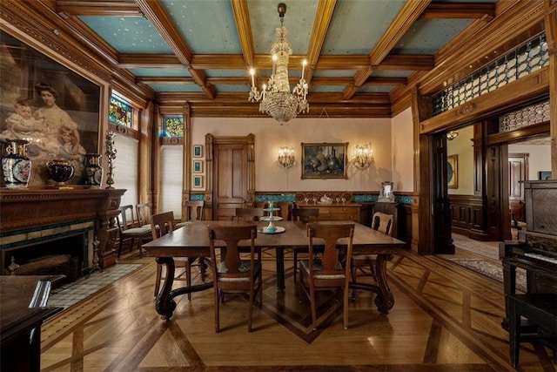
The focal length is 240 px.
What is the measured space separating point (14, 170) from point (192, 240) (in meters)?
2.14

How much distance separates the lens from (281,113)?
3.31 meters

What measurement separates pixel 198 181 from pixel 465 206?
749 cm

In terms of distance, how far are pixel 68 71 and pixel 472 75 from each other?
20.8 ft

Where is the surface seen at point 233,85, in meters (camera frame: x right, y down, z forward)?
(-1.05, -2.35, 5.58)

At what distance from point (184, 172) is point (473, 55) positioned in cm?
616

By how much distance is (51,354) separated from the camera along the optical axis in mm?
1979

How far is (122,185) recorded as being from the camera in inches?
203

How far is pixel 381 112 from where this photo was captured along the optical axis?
6.23m

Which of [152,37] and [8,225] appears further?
[152,37]

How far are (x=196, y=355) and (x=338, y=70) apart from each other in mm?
4844

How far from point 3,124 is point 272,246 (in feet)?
10.7

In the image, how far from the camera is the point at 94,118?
155 inches

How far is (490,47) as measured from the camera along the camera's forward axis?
11.0ft

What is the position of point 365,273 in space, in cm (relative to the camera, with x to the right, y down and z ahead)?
(129, 129, 350)

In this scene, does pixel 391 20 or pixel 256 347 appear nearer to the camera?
pixel 256 347

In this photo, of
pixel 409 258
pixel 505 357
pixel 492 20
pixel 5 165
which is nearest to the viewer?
pixel 505 357

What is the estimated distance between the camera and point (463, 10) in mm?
3039

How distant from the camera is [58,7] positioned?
3.03 m

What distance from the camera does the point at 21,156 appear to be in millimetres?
2646

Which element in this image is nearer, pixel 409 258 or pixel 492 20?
pixel 492 20

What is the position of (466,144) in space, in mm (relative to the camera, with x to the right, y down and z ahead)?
(5675, -1264, 7195)

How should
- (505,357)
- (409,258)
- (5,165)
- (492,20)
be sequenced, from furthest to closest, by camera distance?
(409,258) → (492,20) → (5,165) → (505,357)
